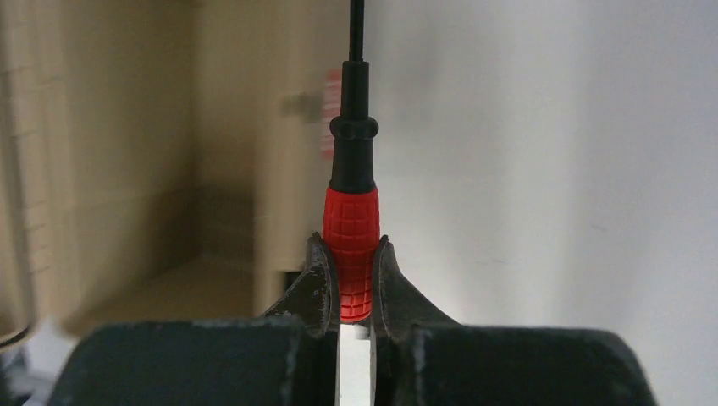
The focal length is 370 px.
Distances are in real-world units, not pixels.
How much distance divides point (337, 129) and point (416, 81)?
26.5cm

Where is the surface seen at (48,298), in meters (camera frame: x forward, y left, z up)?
(0.320, 0.278, -0.084)

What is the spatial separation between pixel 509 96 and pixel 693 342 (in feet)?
0.89

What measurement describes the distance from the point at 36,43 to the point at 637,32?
1.546 ft

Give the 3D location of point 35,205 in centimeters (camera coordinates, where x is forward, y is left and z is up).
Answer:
(30.2, 27.4, -0.2)

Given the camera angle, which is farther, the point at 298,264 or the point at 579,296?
the point at 579,296

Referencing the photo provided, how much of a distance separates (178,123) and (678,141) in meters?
0.47

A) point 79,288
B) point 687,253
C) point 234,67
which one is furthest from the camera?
point 234,67

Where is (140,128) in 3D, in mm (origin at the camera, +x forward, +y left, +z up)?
(358, 219, 73)

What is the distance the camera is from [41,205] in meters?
0.30

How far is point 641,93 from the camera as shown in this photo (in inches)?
11.66

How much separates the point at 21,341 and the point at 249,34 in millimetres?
363

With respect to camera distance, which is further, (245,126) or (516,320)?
(245,126)

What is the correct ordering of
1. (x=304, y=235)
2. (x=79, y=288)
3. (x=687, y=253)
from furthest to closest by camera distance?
(x=79, y=288), (x=687, y=253), (x=304, y=235)

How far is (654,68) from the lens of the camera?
0.953 ft

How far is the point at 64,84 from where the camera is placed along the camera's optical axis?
29.2 centimetres

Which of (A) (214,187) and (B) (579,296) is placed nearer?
(B) (579,296)

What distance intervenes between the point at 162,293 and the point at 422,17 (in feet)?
1.25

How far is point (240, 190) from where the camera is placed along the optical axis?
435mm

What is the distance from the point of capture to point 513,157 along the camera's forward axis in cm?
33.8

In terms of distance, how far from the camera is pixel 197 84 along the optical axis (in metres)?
0.41

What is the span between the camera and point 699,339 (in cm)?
31.5

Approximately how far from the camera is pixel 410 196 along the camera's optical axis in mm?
378
